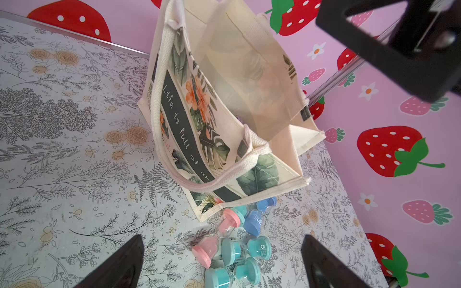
Input: Need to move the gripper away from the bag handle — which way sideways should it go?
Output: Left.
Input: does moving the canvas bag at (x=228, y=82) to the bag handle mean bringing it closer to the camera or farther from the camera?
Output: Closer.
Input: If you start at the canvas bag at (x=228, y=82) and move toward the bag handle in the picture, do you go down or up?
Output: Down.
